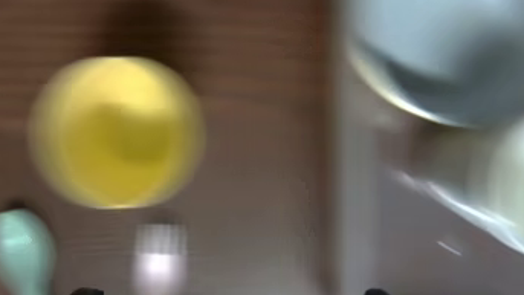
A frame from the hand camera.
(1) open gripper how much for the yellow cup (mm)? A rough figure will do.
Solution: 78
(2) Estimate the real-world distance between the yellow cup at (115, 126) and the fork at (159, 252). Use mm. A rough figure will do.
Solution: 113
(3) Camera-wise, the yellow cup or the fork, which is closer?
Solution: yellow cup
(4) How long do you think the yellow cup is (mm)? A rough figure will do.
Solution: 118
